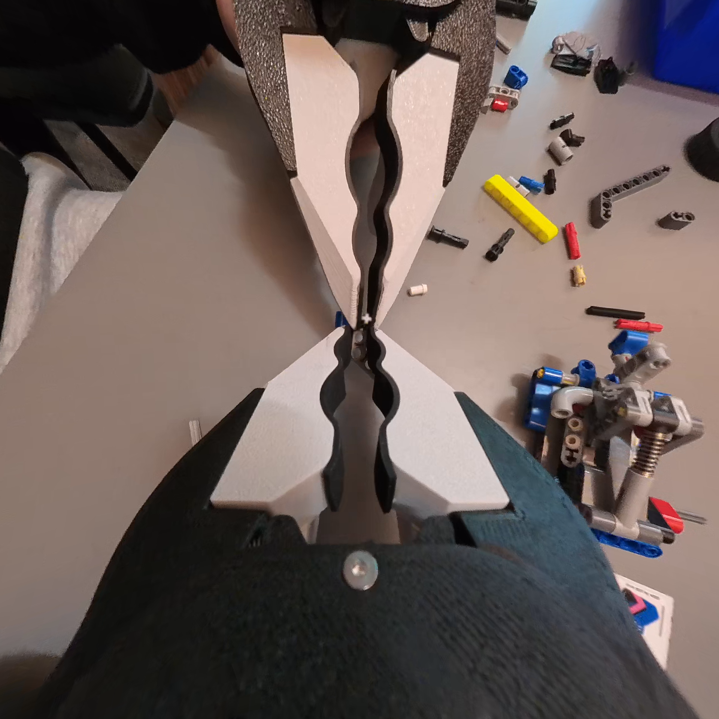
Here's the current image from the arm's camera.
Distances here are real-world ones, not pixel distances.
- The spot at (461, 250) is how far from the spot at (0, 651)? Tell me briefly.
- Looks like 30 centimeters.
- What's the distance from my viewpoint to the spot at (0, 651)? Tell me briefly.
- It's about 13 centimeters away.
- What distance separates the spot at (360, 109) from the camera? Tell me briefly.
- 11 centimeters.
- Is the camera more than 8 centimeters away from the spot at (260, 328)?
- Yes.
- What depth would a depth sensor at the camera report for the spot at (461, 250)? Tell me briefly.
- 19 centimeters from the camera.
- Which one is less deep in the scene, the spot at (21, 569) or the spot at (375, 160)? Tell me briefly.
- The spot at (21, 569) is closest.
- Could you work out the distance between the spot at (574, 278) and the spot at (375, 160)? Tell me briefly.
- approx 15 centimeters
